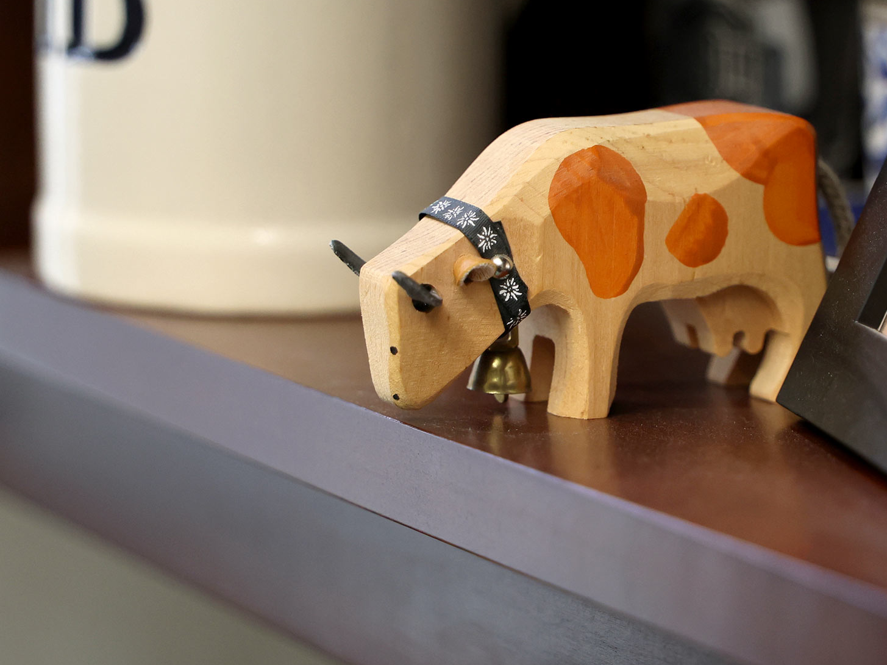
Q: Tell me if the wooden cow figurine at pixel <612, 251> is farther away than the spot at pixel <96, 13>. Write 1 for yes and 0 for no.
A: 0
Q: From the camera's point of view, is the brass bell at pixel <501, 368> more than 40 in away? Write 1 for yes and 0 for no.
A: 0
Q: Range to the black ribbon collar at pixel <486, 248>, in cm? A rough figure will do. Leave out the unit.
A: 37
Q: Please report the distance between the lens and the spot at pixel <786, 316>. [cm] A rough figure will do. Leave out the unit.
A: 41
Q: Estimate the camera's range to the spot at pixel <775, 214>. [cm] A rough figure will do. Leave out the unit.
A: 40
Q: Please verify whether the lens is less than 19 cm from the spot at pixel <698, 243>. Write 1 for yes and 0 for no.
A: 0
